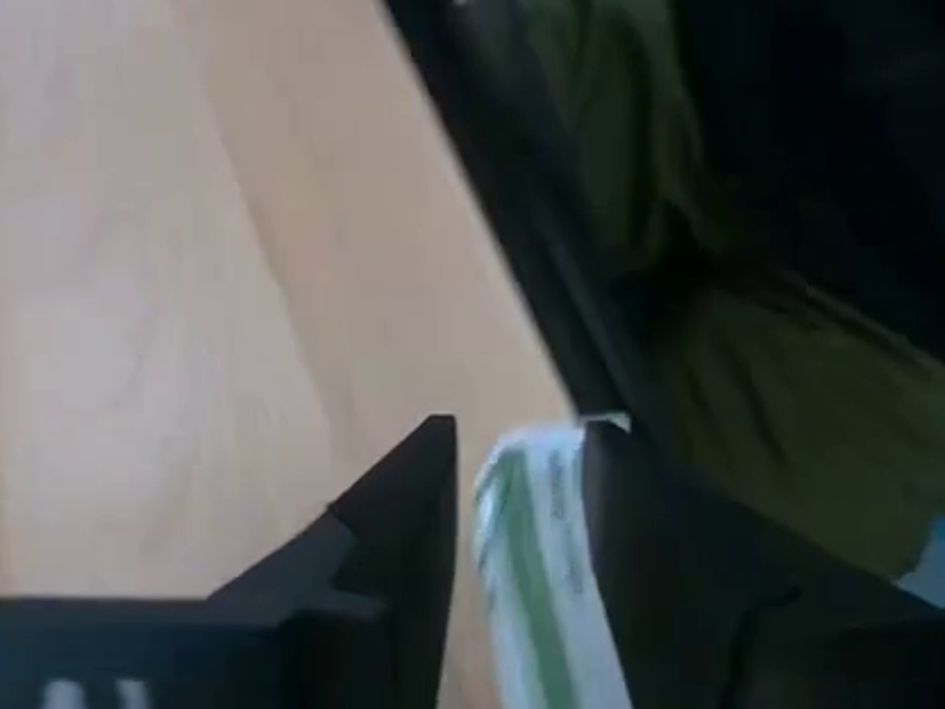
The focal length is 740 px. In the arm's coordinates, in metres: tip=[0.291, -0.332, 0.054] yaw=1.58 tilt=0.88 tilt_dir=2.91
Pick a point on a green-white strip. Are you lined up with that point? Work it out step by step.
Green-white strip: at (534, 580)
Where the gripper would land if lowered straight down: (438, 548)
Gap right in the image ≈ 0.022 m
Gap up in the image ≈ -0.006 m
Image right, in the arm's axes = (cos(yaw), sin(yaw)) = (cos(1.58), sin(1.58)) = (-0.009, 1.000)
Image up, in the arm's axes = (-sin(yaw), cos(yaw)) = (-1.000, -0.009)
Move = gap right × image right + gap up × image up = 0.022 × (-0.009, 1.000) + (-0.006) × (-1.000, -0.009) = (0.006, 0.022) m
Goal = tip + move = (0.291, -0.332) + (0.006, 0.022) = (0.297, -0.310) m
Length of the move = √(0.006² + 0.022²) = 0.023 m
Lined up (within 0.02 m)? 0.023 ≥ 0.02, so no
